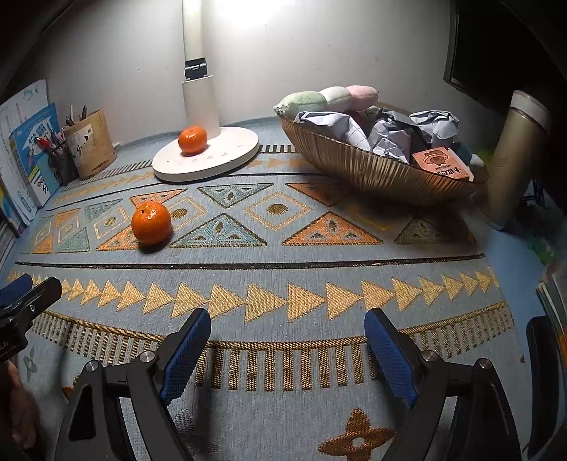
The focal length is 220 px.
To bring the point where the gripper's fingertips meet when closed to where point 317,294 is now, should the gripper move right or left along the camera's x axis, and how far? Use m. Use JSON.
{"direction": "right", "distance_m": 0.020}

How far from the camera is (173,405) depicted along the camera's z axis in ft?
0.308

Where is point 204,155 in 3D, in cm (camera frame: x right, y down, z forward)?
(-10.4, -12.2, 24.6)

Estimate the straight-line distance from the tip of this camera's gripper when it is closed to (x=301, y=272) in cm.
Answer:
3.8

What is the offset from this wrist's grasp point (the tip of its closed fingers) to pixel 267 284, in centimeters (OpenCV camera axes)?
(-1.4, -1.4, 2.3)

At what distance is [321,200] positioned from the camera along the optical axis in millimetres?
213

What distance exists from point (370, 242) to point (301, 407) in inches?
5.47

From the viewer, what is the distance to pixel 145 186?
0.237m

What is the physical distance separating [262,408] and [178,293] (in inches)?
3.85

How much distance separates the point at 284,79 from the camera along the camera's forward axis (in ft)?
0.915

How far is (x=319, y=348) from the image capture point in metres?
0.123

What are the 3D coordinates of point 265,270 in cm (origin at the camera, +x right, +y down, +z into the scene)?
(-1.5, 1.3, 16.0)

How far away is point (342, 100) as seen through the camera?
166 millimetres

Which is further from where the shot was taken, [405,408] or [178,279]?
[178,279]

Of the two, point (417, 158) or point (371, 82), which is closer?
point (417, 158)

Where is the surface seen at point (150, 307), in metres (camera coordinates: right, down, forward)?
(-0.100, 0.041, 0.135)

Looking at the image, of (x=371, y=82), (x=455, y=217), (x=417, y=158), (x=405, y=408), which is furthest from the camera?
(x=371, y=82)

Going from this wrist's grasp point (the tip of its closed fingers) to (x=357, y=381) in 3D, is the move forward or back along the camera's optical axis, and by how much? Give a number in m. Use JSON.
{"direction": "back", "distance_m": 0.021}

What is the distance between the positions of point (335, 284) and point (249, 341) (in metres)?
0.071

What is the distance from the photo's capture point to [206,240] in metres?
0.177

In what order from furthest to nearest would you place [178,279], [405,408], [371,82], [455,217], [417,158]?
[371,82] > [455,217] > [417,158] > [178,279] > [405,408]

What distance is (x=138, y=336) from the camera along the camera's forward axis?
0.393ft

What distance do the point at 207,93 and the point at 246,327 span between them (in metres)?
0.298

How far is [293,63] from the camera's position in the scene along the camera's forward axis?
25.6cm

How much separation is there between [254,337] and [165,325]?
0.209ft

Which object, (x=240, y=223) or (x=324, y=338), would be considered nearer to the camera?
(x=324, y=338)

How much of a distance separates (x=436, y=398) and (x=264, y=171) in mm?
258
